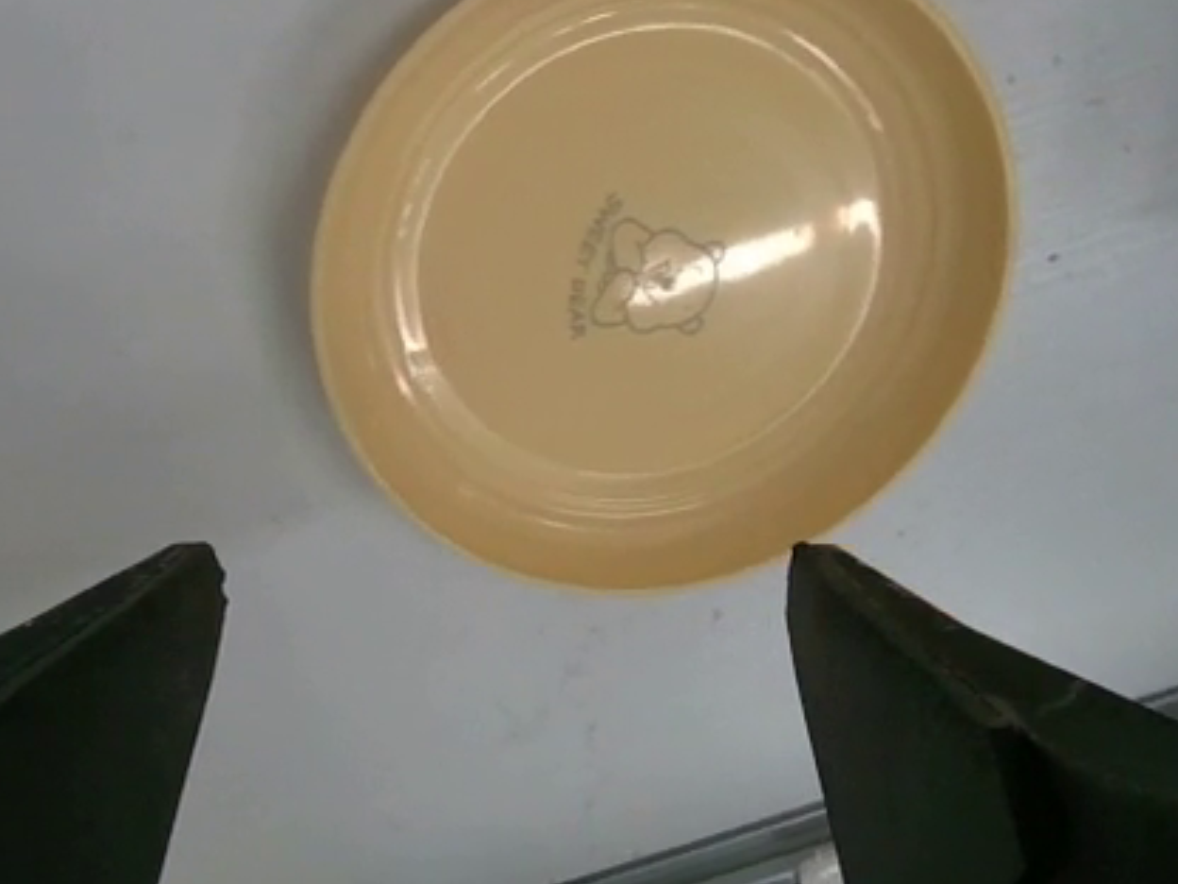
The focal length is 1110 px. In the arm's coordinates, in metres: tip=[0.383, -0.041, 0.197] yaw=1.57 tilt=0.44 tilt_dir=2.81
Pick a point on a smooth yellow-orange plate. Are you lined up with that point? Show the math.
Smooth yellow-orange plate: at (661, 262)
Where the gripper would land: (423, 221)
Offset right in the image ~ 0.068 m
Offset up in the image ~ -0.018 m
Image right, in the arm's axes = (cos(yaw), sin(yaw)) = (cos(1.57), sin(1.57)) = (0.001, 1.000)
Image up, in the arm's axes = (-sin(yaw), cos(yaw)) = (-1.000, 0.001)
Move = offset right * image right + offset up * image up = 0.068 * (0.001, 1.000) + (-0.018) * (-1.000, 0.001) = (0.018, 0.068) m
Goal = tip + move = (0.383, -0.041) + (0.018, 0.068) = (0.401, 0.027) m
Distance to move = sqrt(0.018**2 + 0.068**2) = 0.070 m
Lined up (within 0.02 m)? 0.070 >= 0.02, so no
